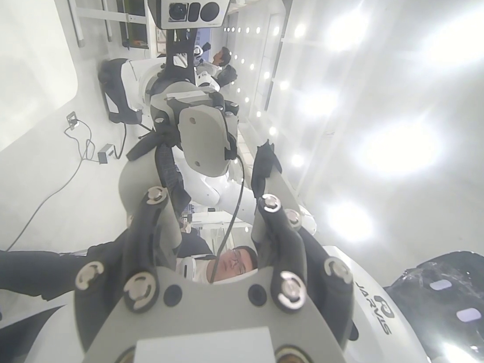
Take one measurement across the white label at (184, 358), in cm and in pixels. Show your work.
True span ≈ 3.5 cm
Endpoints: (134, 358), (274, 358)
Span in pixels = 274 − 134 = 140 px
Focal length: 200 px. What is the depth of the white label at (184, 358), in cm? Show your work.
Distance = focal length × true span ÷ span in pixels = 200 × 3.5 ÷ 140 = 5.0 cm
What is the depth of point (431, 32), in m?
2.819
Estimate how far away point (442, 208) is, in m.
2.720
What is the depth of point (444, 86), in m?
2.698
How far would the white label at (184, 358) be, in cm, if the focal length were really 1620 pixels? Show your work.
Distance = focal length × true span ÷ span in pixels = 1620 × 3.5 ÷ 140 = 40.5 cm
